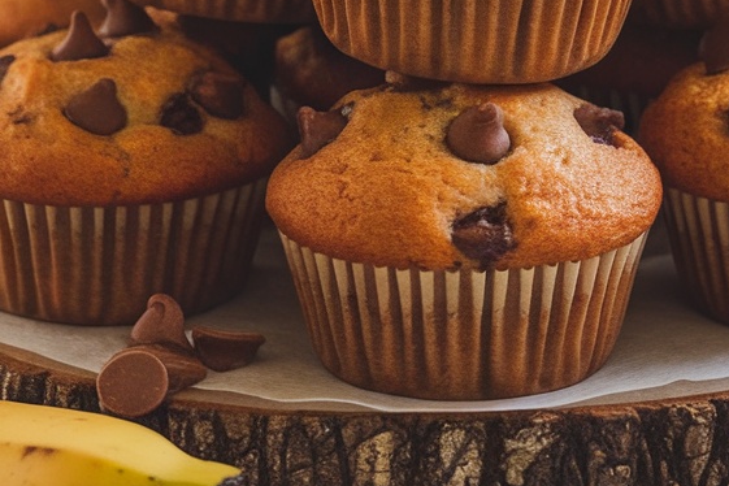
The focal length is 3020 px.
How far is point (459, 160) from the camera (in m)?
0.584
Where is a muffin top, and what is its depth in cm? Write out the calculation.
Location: (464, 178)
Edges: (269, 181), (659, 178)
Size in pixels = sqrt((659 - 269)**2 + (181 - 178)**2) = 390 px
True size ~ 7.5 cm
Distance from the camera = focal length * true size / size in pixels = 3020 * 7.5 / 390 = 58.1 cm
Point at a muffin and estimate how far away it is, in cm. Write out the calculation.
Location: (463, 235)
Edges: (282, 235), (643, 239)
Size in pixels = sqrt((643 - 282)**2 + (239 - 235)**2) = 361 px
True size ~ 7.0 cm
Distance from the camera = focal length * true size / size in pixels = 3020 * 7.0 / 361 = 58.6 cm
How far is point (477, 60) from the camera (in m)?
0.598
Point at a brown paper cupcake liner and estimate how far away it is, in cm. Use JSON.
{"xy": [471, 3], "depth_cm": 59.1}
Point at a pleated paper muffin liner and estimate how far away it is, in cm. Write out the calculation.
Location: (464, 322)
Edges: (307, 322), (621, 320)
Size in pixels = sqrt((621 - 307)**2 + (322 - 320)**2) = 314 px
True size ~ 6.1 cm
Distance from the camera = focal length * true size / size in pixels = 3020 * 6.1 / 314 = 58.7 cm
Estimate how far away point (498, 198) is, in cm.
58.2
